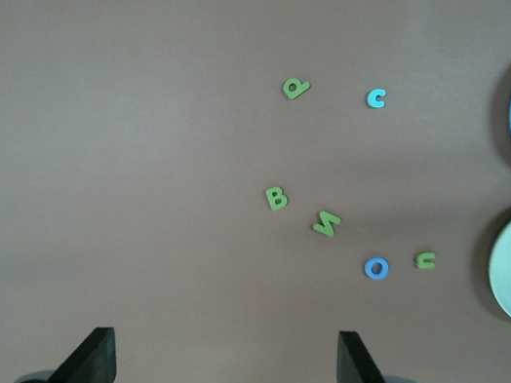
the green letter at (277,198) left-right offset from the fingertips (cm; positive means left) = -4.7
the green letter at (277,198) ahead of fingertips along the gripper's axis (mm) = 380
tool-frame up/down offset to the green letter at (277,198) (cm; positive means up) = 4.1
